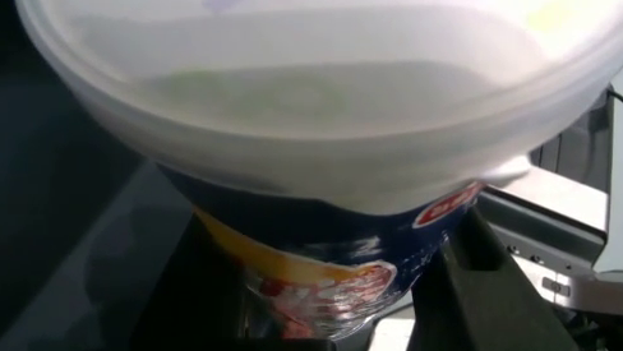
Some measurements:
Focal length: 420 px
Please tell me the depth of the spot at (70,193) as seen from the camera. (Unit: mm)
The spot at (70,193) sits about 272 mm away.
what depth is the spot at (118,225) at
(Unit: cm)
It's about 26.4 cm away.
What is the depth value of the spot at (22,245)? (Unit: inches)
I'd say 9.9 in.
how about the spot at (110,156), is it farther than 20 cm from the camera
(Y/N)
Y.
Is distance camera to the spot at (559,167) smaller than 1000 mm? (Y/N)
Y.
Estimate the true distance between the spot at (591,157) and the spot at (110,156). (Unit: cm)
Approximately 52.4 cm.
